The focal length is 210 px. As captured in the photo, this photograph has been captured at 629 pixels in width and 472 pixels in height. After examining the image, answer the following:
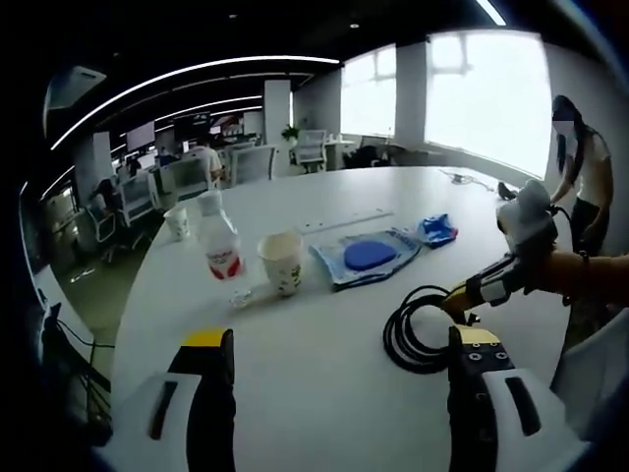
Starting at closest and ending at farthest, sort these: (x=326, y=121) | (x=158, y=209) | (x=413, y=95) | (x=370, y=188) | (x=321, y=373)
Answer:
(x=321, y=373)
(x=370, y=188)
(x=158, y=209)
(x=413, y=95)
(x=326, y=121)

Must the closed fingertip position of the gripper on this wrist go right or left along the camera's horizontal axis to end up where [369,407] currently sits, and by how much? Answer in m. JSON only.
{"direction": "right", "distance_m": 0.039}

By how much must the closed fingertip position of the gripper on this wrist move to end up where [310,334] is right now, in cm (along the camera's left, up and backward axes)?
(3.0, -7.2, -13.2)

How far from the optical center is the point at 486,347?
71 mm

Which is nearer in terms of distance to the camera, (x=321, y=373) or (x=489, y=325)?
(x=321, y=373)

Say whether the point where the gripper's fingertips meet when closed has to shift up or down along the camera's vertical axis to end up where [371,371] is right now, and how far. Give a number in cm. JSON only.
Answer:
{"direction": "down", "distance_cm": 10.1}

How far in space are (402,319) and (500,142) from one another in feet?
8.05

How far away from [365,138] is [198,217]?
9.319ft

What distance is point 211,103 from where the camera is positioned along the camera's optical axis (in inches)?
164.68

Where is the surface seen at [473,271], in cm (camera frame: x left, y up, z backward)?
(-28.5, -6.1, -35.8)

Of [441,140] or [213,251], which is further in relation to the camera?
[441,140]

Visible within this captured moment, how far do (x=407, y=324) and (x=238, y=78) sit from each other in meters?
5.89

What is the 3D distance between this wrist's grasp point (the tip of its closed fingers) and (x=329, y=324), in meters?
0.16

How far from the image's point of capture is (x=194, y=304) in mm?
285

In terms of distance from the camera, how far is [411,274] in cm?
36.0

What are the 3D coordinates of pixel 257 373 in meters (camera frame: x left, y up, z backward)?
(0.093, -0.156, -0.200)

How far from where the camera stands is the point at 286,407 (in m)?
0.17

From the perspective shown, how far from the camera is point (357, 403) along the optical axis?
17.3 centimetres

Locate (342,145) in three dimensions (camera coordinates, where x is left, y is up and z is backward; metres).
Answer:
(-0.121, 1.563, -3.089)

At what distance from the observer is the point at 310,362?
0.22 m

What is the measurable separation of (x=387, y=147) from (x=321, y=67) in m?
3.31

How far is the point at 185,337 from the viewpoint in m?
0.23

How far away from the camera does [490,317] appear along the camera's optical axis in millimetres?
254

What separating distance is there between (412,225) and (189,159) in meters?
2.18

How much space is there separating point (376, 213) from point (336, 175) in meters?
0.51

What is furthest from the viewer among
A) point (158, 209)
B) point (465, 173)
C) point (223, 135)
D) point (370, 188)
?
point (223, 135)

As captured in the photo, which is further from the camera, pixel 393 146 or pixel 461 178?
pixel 393 146
